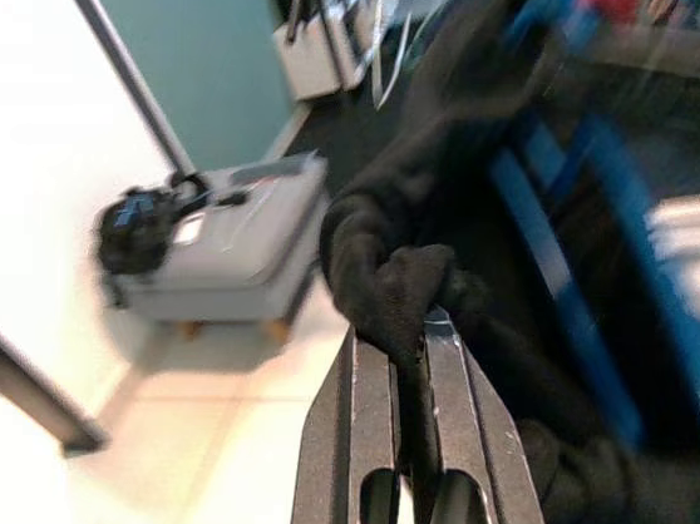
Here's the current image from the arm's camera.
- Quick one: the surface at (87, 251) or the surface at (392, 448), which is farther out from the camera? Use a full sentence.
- As for the surface at (392, 448) and the surface at (87, 251), the farther away is the surface at (87, 251).
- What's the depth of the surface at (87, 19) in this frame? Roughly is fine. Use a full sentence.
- The surface at (87, 19) appears at a camera distance of 46 inches.
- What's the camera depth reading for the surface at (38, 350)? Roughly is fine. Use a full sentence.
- The z-distance from the camera to the surface at (38, 350) is 41 inches.
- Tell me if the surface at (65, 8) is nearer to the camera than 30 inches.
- No
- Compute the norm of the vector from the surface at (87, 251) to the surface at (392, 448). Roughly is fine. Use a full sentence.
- A straight line from the surface at (87, 251) to the surface at (392, 448) would be 48 inches long.
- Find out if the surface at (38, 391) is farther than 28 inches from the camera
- Yes
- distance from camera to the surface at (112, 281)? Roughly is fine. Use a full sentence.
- In camera coordinates, the surface at (112, 281) has a depth of 44 inches.
